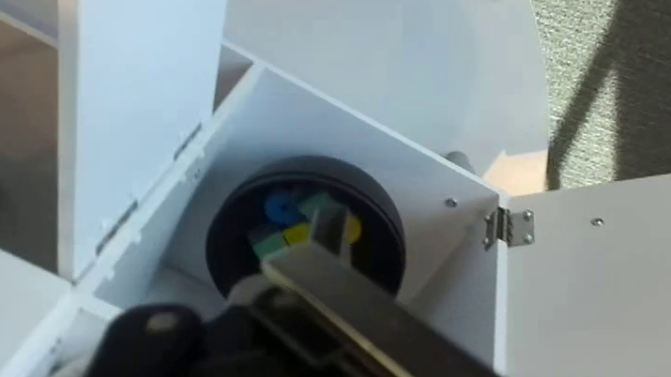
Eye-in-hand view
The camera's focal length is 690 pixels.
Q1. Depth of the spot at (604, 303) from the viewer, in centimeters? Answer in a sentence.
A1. The estimated depth of the spot at (604, 303) from the camera is 47.5 cm.

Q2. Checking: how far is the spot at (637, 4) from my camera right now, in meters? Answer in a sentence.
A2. The spot at (637, 4) has a depth from the camera of 1.249 m.

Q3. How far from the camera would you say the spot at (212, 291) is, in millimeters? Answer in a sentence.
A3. Measured from the camera, the spot at (212, 291) is 650 mm away.

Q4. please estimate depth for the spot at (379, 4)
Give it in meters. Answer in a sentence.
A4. The distance between the lens and the spot at (379, 4) is 0.608 m.

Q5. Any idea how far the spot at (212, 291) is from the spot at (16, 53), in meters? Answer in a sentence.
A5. Between the spot at (212, 291) and the spot at (16, 53), the distance is 0.261 m.

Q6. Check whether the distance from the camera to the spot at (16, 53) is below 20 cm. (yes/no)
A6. no

